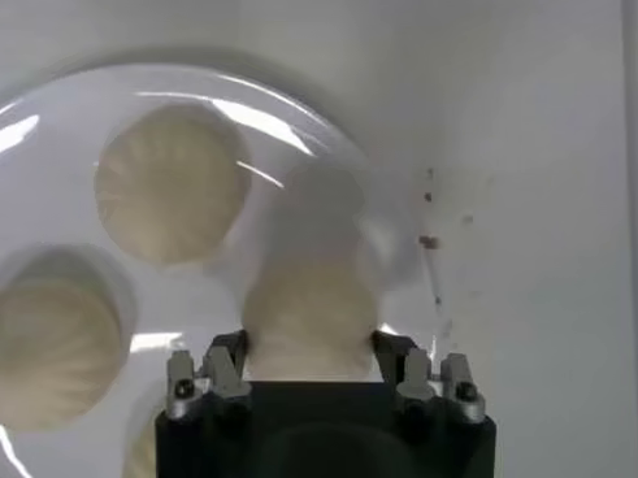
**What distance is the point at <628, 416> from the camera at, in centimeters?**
29.7 centimeters

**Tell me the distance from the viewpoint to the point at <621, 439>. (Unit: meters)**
0.296 meters

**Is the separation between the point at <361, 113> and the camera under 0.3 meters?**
yes

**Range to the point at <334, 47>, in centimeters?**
25.3 centimeters

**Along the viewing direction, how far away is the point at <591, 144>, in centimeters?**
28.6 centimeters

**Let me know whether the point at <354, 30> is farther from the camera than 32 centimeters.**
no

